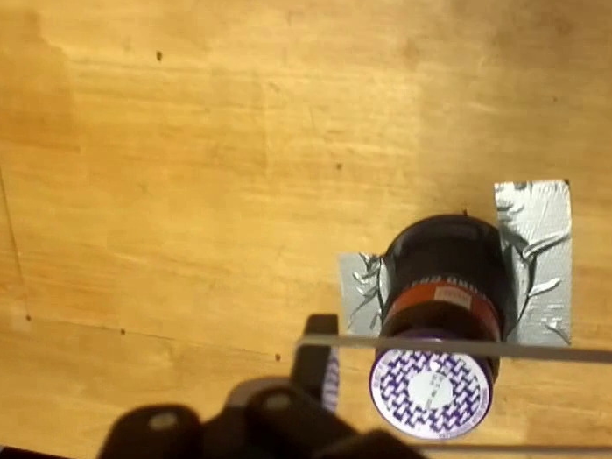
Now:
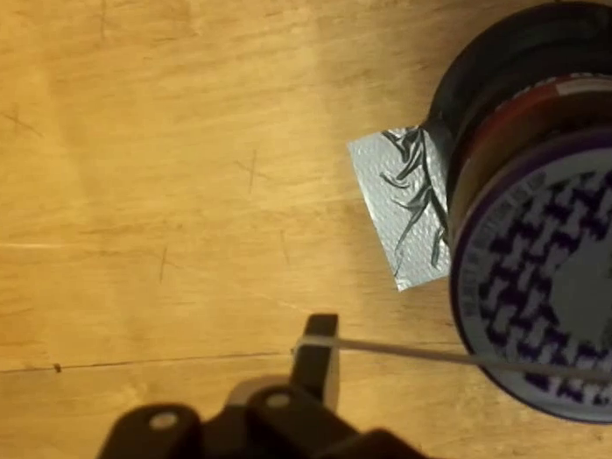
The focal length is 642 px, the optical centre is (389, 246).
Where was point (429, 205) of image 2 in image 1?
[376, 297]
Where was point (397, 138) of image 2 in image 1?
[366, 258]
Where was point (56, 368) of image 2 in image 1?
[121, 331]
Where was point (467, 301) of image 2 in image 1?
[375, 382]
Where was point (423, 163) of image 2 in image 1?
[377, 274]
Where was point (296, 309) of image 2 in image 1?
[286, 333]
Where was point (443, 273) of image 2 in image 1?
[375, 334]
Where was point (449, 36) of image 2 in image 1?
[406, 215]
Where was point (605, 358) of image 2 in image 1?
[425, 413]
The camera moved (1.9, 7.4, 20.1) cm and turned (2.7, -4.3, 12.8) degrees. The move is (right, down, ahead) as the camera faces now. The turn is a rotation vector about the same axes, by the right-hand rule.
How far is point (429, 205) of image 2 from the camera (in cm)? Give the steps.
Same point in image 1: (376, 297)
Lens distortion: small
Corrected for the turn = (376, 297) rotated by (-2.7, 4.3, -12.8) degrees = (439, 324)
Disparity in y = 324 − 205 = 119 px
Pixels from centre = 324 − 246 = 78 px
Depth = (focal length × move down − pixels from centre × move ahead) / disparity = (642 × 7.4 − 78 × 20.1) / 119 = (4750.8 − 1567.8) / 119 = 3183 / 119 = 26.7 cm
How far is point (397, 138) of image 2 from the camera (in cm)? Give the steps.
Same point in image 1: (366, 258)
Lens distortion: small
Corrected for the turn = (366, 258) rotated by (-2.7, 4.3, -12.8) degrees = (420, 288)
Disparity in y = 288 − 138 = 150 px
Pixels from centre = 288 − 246 = 42 px
Depth = (focal length × move down − pixels from centre × move ahead) / disparity = (642 × 7.4 − 42 × 20.1) / 150 = (4750.8 − 844.2) / 150 = 3906.6 / 150 = 26.0 cm
